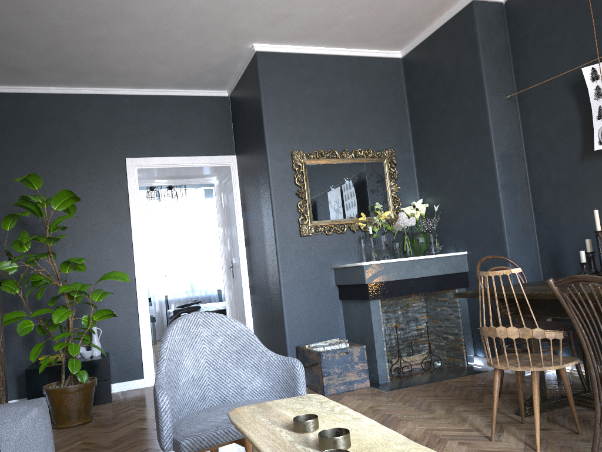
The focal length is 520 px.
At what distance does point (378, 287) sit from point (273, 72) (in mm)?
2139

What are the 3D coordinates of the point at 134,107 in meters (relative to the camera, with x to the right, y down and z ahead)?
(-1.71, -1.31, 5.37)

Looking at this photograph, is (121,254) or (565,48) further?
(121,254)

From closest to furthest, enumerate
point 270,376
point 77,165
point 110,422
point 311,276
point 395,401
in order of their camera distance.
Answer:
point 270,376, point 395,401, point 110,422, point 311,276, point 77,165

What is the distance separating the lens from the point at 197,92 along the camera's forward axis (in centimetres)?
559

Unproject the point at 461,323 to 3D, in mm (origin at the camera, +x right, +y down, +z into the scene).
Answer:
(1366, 759, 4444)

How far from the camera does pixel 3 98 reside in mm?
4961

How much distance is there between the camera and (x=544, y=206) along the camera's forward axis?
13.2 ft

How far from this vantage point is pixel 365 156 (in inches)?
192

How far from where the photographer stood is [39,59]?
4.48 meters

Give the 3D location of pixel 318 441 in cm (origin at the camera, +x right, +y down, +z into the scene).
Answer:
(4, 46, 115)

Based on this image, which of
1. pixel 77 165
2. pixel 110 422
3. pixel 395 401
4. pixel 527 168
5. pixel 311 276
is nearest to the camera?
pixel 395 401

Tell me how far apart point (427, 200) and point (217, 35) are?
2.40 m

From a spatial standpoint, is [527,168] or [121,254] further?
[121,254]

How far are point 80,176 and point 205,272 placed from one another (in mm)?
5021

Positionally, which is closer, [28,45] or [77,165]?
[28,45]

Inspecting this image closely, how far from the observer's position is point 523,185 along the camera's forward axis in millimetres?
4123

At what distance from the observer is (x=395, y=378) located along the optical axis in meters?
4.27

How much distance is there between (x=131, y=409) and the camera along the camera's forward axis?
4.17m

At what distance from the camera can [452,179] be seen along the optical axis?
15.0 ft

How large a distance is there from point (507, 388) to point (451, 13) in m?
3.02

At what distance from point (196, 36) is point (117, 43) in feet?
2.17

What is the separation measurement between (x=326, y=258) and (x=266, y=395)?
2450 mm
